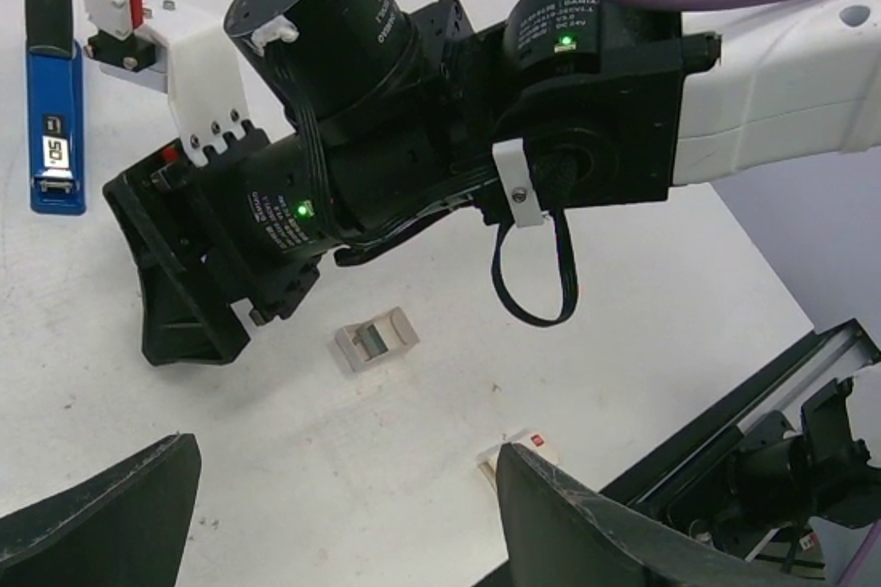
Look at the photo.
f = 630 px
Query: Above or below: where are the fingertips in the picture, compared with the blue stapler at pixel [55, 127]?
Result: The fingertips appear below the blue stapler at pixel [55, 127] in the picture.
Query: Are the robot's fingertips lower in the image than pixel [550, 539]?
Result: No.
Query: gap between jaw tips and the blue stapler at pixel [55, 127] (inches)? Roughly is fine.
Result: 13 inches in a straight line.
